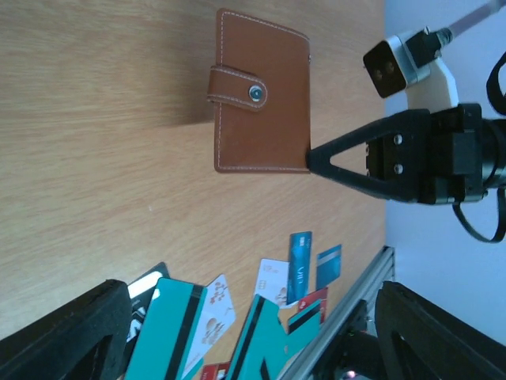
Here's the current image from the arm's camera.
**After a top-bottom mirror of this image, would the black card at (141,289) sit in the right or left half?**
left

**Suppose someone stood far beyond both objects, looking straight back toward the camera. Which would be nearer to them, the red card at (320,294) or the black card at (141,289)?**
the red card

**Should I tell a person facing the camera to turn to their right from the black card at (141,289) to find the red card at (320,294)?**
no

**A laser rangefinder at the camera fires one pulse that strikes both the black card at (141,289) and the red card at (320,294). Does the reflection off the black card at (141,289) come back earlier?**
yes

